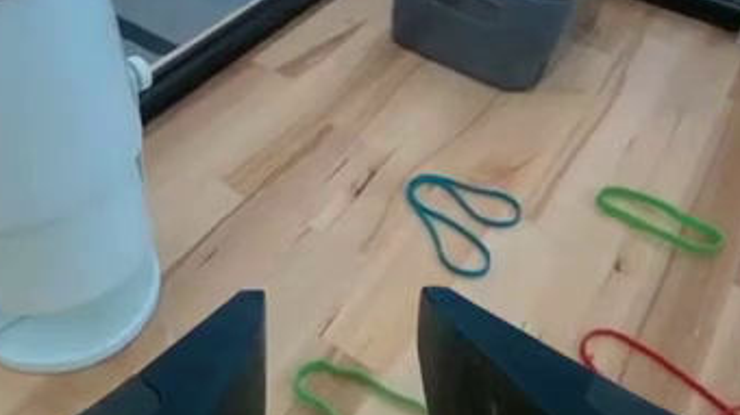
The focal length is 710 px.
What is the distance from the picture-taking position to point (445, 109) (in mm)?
520

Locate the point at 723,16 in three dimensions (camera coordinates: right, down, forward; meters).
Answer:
(0.302, -0.165, 0.642)

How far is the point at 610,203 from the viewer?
0.472 m

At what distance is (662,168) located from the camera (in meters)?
0.503

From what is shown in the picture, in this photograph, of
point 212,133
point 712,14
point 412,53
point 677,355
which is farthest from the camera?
point 712,14

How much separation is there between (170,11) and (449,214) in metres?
1.861

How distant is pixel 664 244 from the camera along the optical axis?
45.3cm

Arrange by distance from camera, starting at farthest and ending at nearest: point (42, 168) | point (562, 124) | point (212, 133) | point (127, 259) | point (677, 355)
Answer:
point (562, 124)
point (212, 133)
point (677, 355)
point (127, 259)
point (42, 168)

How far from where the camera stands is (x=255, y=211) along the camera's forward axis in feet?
1.401

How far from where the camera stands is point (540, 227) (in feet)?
1.475

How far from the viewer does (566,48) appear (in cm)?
59.0

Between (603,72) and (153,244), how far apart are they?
37.7 centimetres

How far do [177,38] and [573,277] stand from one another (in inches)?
69.83

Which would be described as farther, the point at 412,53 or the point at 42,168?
the point at 412,53

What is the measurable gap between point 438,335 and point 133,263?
25.7 cm

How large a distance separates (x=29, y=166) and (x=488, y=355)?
21.8 centimetres

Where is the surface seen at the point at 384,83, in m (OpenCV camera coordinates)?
(0.009, -0.093, 0.532)

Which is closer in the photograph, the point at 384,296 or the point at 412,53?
the point at 384,296

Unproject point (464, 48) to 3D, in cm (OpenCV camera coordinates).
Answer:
(6.9, -11.9, 53.7)

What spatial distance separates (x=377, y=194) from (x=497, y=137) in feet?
0.353

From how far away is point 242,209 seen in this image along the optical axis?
426 millimetres

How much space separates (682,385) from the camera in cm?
38.2

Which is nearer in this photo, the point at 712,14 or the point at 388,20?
the point at 388,20
